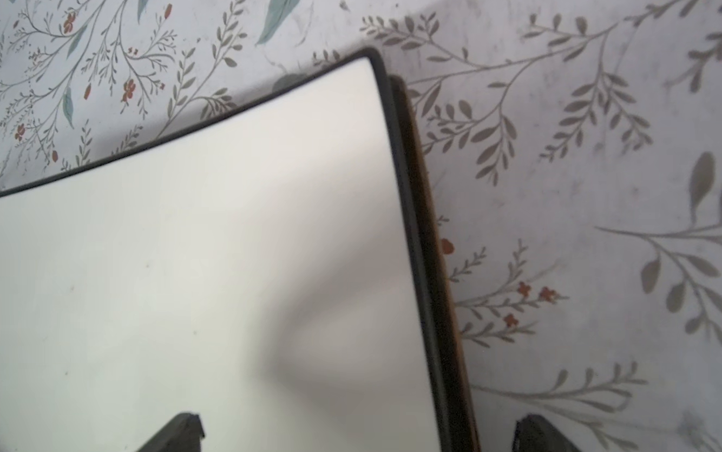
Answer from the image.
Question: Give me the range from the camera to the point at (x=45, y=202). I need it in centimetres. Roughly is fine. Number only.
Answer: 16

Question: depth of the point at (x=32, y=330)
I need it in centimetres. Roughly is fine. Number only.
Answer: 15

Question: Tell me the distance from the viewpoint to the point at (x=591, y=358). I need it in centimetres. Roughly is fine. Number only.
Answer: 11

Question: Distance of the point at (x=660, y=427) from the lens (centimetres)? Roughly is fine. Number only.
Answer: 10

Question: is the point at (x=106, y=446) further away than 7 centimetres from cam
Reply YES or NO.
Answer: YES

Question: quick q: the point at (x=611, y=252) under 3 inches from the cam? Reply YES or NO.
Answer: NO

